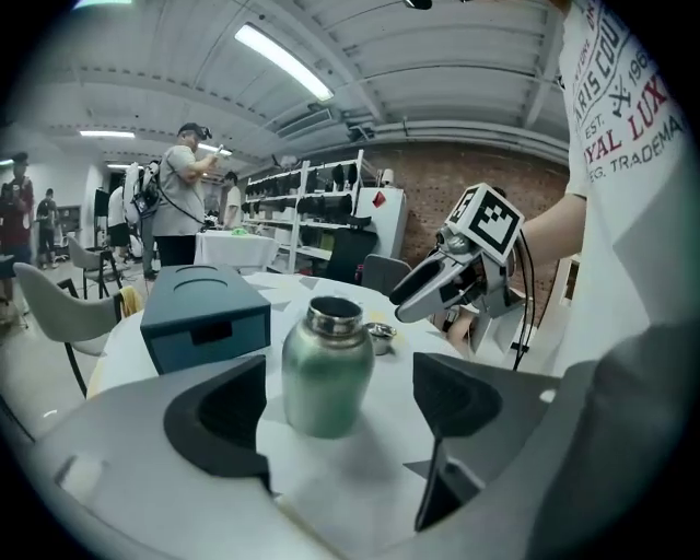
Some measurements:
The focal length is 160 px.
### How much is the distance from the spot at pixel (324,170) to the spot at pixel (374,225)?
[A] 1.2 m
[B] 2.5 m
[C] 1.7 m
A

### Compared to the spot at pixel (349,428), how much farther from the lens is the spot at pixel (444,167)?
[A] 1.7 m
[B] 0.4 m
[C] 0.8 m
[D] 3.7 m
A

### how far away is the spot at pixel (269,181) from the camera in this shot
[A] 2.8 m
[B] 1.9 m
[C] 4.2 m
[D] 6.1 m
A

